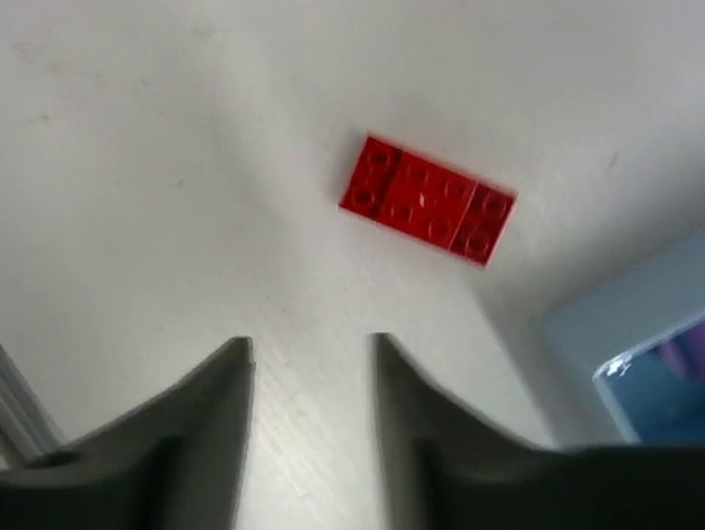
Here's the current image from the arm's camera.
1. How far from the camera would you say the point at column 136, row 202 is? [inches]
9.7 in.
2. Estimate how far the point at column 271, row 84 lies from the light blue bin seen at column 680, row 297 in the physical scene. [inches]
~6.7 in
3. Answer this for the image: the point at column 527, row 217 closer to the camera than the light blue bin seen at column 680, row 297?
no
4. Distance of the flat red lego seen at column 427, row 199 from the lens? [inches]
Approximately 9.1 in.
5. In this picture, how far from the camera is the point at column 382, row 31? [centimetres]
The camera is 23.3 cm from the point at column 382, row 31.
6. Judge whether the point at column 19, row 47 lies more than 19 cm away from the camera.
yes
